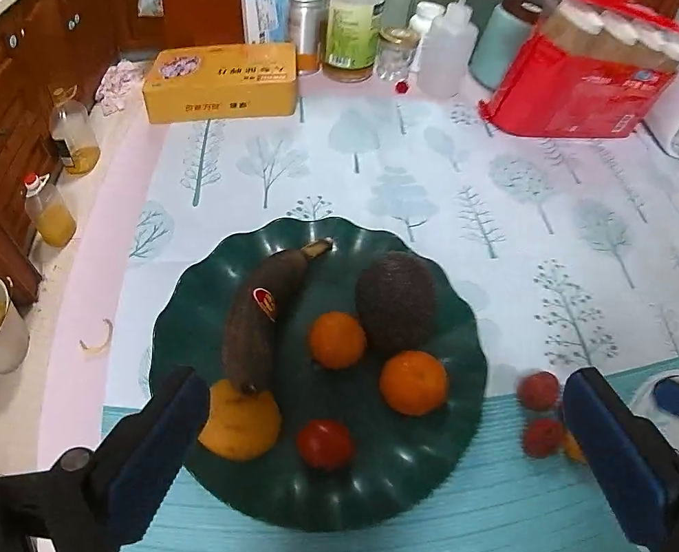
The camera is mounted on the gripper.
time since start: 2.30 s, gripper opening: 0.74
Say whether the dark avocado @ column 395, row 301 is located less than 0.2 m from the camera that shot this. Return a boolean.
false
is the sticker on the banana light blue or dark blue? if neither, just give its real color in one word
red
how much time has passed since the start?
2.30 s have passed since the start.
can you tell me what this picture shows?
a gripper is reaching over a table with a dark green plate of assorted fruit, with a yellow box, bottles and a red package towards the back.
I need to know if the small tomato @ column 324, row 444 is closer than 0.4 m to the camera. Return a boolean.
true
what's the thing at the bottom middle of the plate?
it's a small, shiny red fruit that looks like a tomato.
